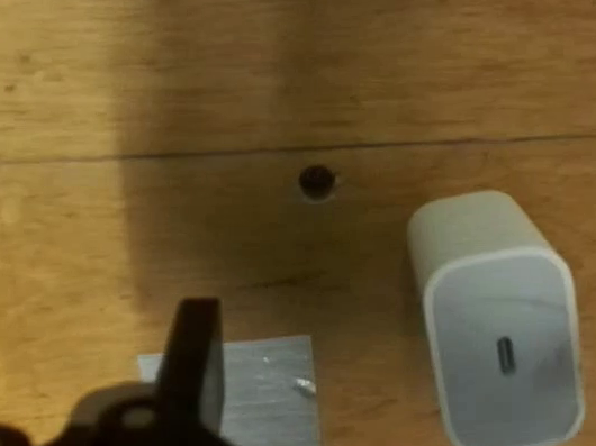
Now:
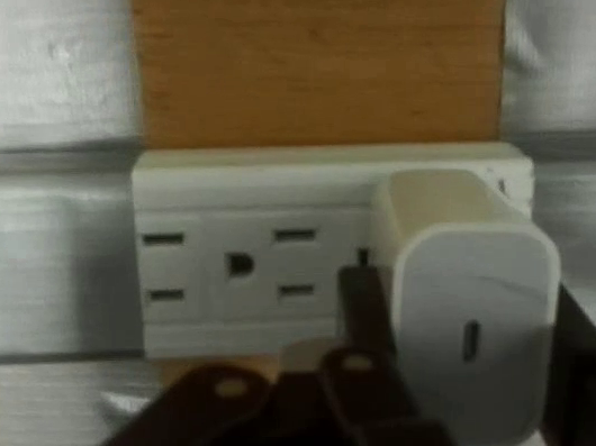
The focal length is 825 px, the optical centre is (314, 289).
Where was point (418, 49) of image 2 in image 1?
out of view
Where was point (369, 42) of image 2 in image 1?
out of view
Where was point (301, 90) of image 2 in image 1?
out of view
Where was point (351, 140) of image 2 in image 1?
out of view
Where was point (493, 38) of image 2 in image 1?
out of view
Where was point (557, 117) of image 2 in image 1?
out of view
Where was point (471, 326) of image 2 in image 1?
out of view
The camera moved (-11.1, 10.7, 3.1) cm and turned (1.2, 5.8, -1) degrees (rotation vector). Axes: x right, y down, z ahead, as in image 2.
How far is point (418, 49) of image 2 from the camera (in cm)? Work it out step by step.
In image 1: out of view, so can't triangulate
Estimated depth ~ 18.7 cm
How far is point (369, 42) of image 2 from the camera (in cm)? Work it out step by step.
In image 1: out of view, so can't triangulate
Estimated depth ~ 18.6 cm
